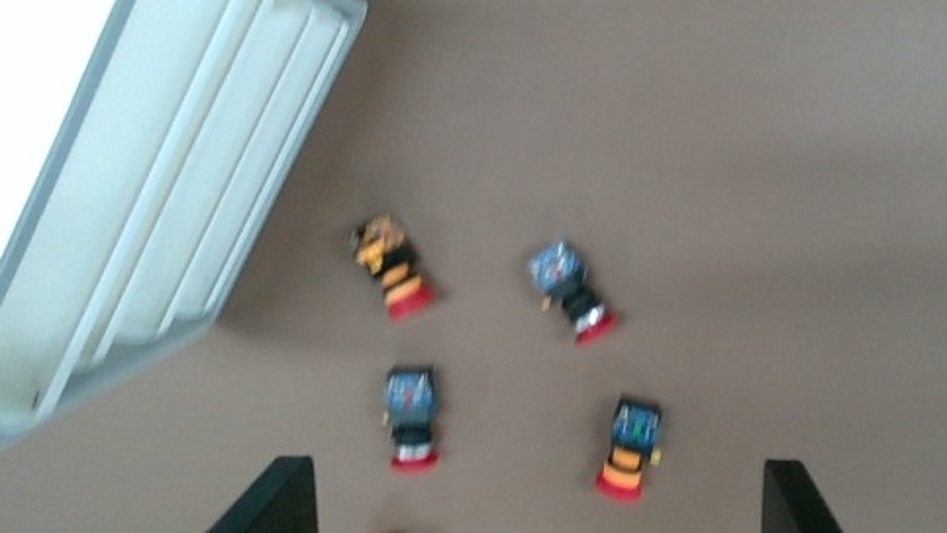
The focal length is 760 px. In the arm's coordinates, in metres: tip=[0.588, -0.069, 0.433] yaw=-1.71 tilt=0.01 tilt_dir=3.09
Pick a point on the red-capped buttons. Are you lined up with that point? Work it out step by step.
Red-capped buttons: pixel (630, 445)
Going straight down, the gripper lands at: (574, 243)
Gap right in the picture ≈ 0.041 m
Gap up in the picture ≈ -0.155 m
Picture right, in the arm's axes = (cos(yaw), sin(yaw)) = (cos(-1.71), sin(-1.71)) = (-0.139, -0.990)
Picture up, in the arm's axes = (-sin(yaw), cos(yaw)) = (0.990, -0.139)
Move = gap right × picture right + gap up × picture up = 0.041 × (-0.139, -0.990) + (-0.155) × (0.990, -0.139) = (-0.159, -0.019) m
Goal = tip + move = (0.588, -0.069) + (-0.159, -0.019) = (0.429, -0.088) m
Distance to move = √((-0.159)² + (-0.019)²) = 0.160 m
Lined up (within 0.02 m)? 0.160 ≥ 0.02, so no
